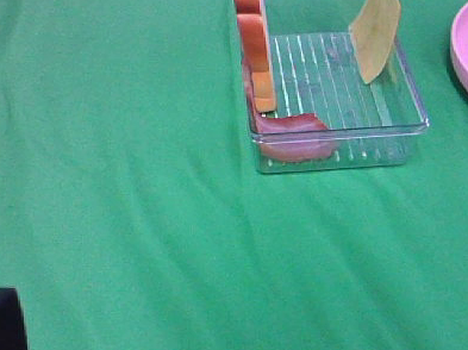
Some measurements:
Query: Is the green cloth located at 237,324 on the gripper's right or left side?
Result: That's left.
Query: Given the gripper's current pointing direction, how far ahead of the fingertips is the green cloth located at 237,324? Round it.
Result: 22 cm more.
